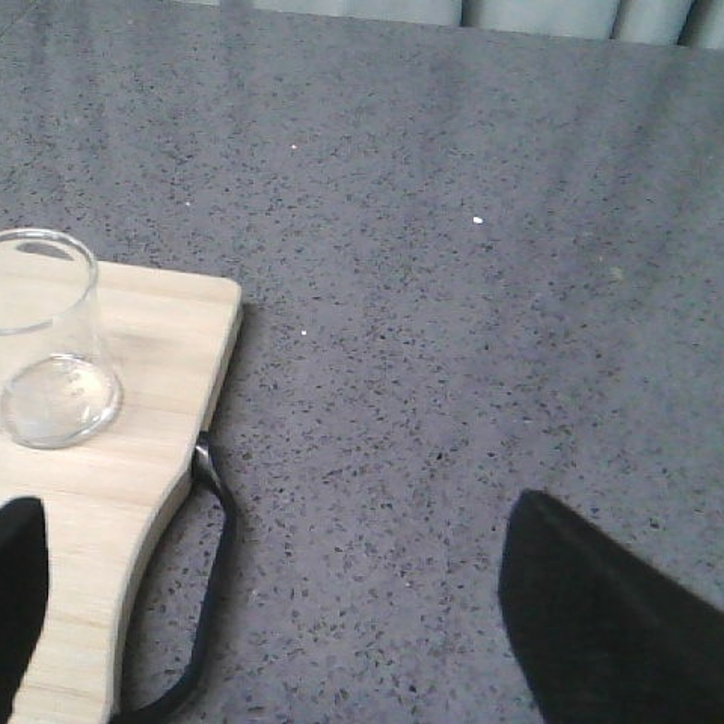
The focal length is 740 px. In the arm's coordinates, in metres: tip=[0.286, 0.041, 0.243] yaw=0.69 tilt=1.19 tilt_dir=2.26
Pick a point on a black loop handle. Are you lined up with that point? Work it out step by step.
Black loop handle: pixel (205, 605)
Going straight down, the gripper lands: below the picture
Gap right in the picture ≈ -0.026 m
Gap up in the picture ≈ 0.049 m
Picture right, in the arm's axes = (cos(yaw), sin(yaw)) = (cos(0.69), sin(0.69)) = (0.771, 0.637)
Picture up, in the arm's axes = (-sin(yaw), cos(yaw)) = (-0.637, 0.771)
Move = gap right × picture right + gap up × picture up = -0.026 × (0.771, 0.637) + 0.049 × (-0.637, 0.771) = (-0.051, 0.021) m
New position = tip + move = (0.286, 0.041) + (-0.051, 0.021) = (0.235, 0.062) m
Length of the move = √((-0.051)² + 0.021²) = 0.055 m
Lined up (within 0.02 m)? 0.055 ≥ 0.02, so no
